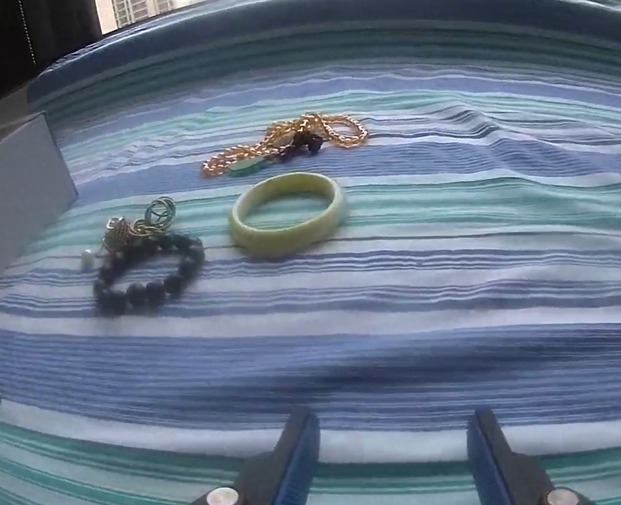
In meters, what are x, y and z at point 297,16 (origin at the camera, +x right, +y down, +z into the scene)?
(-0.035, -0.350, 0.554)

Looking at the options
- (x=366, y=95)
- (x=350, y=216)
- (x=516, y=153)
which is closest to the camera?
(x=350, y=216)

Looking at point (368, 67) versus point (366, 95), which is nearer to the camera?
point (366, 95)

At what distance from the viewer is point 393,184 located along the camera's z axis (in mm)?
283

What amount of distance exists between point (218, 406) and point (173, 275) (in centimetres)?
9.2

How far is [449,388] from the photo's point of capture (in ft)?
0.504

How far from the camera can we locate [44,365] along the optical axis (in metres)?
0.208

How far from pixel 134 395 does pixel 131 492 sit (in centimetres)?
5.0

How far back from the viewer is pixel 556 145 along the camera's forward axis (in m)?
0.297

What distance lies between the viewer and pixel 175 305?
0.224 m

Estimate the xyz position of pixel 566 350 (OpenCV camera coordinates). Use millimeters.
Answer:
(110, 41, 154)

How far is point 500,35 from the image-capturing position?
50.1 centimetres

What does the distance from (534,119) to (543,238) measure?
194 millimetres

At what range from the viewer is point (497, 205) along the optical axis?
246 mm

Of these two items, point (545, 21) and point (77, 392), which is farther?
point (545, 21)

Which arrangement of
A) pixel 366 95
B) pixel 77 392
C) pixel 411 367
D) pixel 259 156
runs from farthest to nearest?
pixel 366 95 → pixel 259 156 → pixel 77 392 → pixel 411 367

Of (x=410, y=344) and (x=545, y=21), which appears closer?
(x=410, y=344)

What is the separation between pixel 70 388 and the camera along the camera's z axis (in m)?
0.191

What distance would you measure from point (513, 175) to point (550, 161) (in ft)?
0.155

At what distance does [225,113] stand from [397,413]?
0.418 m

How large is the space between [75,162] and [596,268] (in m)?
0.560

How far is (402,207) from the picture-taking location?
26.0 centimetres

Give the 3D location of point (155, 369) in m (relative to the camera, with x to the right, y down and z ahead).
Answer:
(-0.078, 0.054, 0.191)
